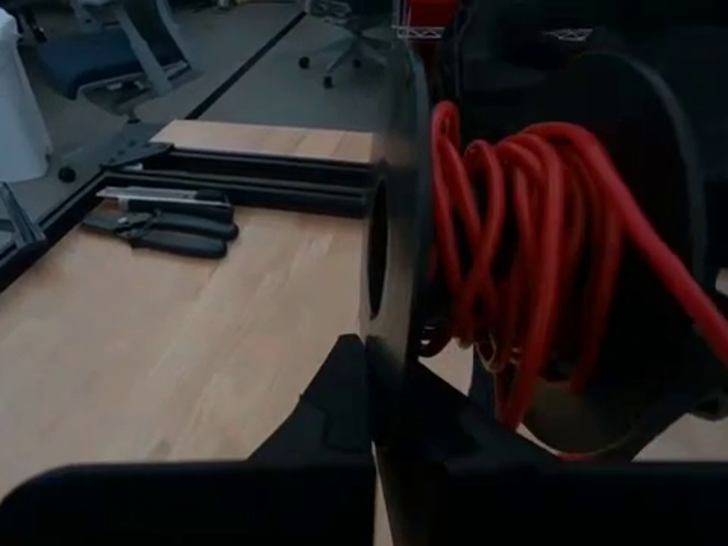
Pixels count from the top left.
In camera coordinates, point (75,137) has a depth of 229.0 centimetres.
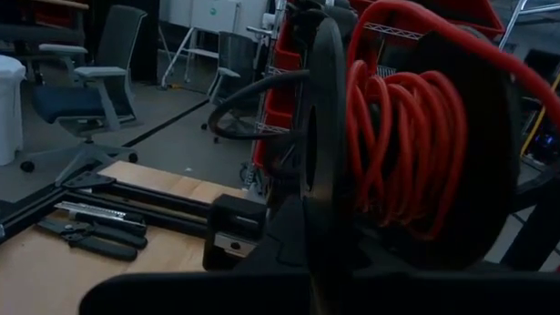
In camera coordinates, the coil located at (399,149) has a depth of 8.4 centimetres.
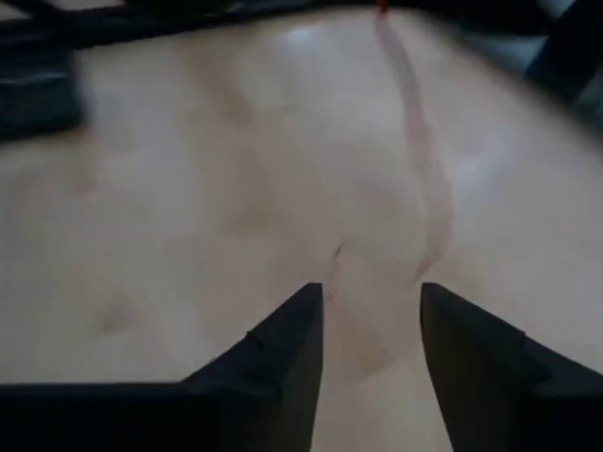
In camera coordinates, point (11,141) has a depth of 45.0 centimetres.
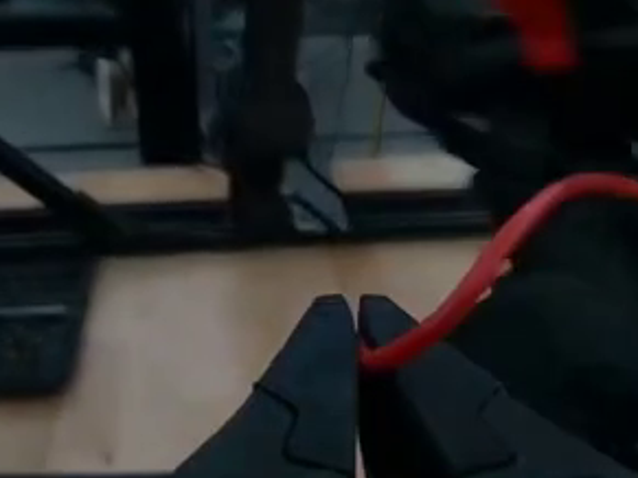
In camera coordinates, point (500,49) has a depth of 23.9 centimetres.
